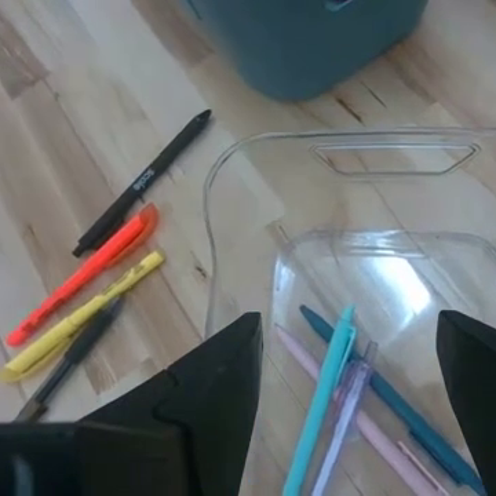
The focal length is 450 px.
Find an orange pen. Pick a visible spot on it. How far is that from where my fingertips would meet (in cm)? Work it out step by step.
Where the fingertips would meet: at (350, 327), depth ≈ 10.9 cm
Orange pen: at (135, 232), depth ≈ 31.6 cm
Forward = object depth - fingertip depth = 31.6 - 10.9 = 20.7 cm
Right of the fingertips ≈ -13.2 cm
Down from the fingertips ≈ -3.2 cm
Straight-line distance = √(forward² + right² + down²) = √(20.7² + (-13.2)² + (-3.2)²) = 24.8 cm
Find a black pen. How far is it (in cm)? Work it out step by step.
Pixel: (105, 226)
Edge pixels: (77, 256), (210, 114)
Span in the image = √((210 - 77)² + (256 - 114)²) = 195 px
Real span ≈ 14.2 cm
Depth = focal length · real span / span in the image = 450 · 14.2 / 195 = 32.8 cm
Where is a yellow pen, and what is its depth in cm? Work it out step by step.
Pixel: (50, 345)
Edge pixels: (5, 381), (161, 257)
Span in the image = √((161 - 5)² + (381 - 257)²) = 199 px
Real span ≈ 13.5 cm
Depth = focal length · real span / span in the image = 450 · 13.5 / 199 = 30.5 cm
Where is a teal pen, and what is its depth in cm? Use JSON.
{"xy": [341, 343], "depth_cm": 25.5}
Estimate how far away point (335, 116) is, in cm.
32.6
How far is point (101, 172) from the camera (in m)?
0.342
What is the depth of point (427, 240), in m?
0.290
